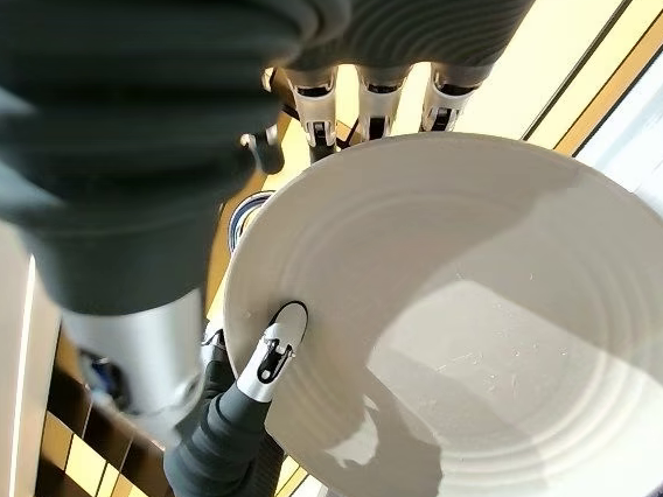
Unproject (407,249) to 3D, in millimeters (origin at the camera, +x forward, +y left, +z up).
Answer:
(177, -37, 0)

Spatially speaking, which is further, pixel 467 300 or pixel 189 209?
pixel 467 300

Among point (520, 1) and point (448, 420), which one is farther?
point (448, 420)

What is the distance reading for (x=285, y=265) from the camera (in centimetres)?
17.8

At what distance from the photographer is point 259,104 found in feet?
0.210

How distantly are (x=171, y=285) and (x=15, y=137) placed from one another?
0.035 meters

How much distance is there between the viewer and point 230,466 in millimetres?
168

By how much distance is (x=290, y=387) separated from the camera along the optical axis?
20.0 cm

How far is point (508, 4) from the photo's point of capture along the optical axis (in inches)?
3.20

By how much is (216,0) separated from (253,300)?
0.146 metres

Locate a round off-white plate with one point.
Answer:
(483, 315)

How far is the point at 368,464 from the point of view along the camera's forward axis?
199mm

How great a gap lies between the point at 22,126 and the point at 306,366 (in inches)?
6.92

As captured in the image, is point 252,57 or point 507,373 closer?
point 252,57

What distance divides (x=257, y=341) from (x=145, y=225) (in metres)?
0.131

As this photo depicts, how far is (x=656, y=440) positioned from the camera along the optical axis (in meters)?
0.150

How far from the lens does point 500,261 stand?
6.67 inches

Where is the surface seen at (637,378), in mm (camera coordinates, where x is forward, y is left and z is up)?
(158, -131, -56)
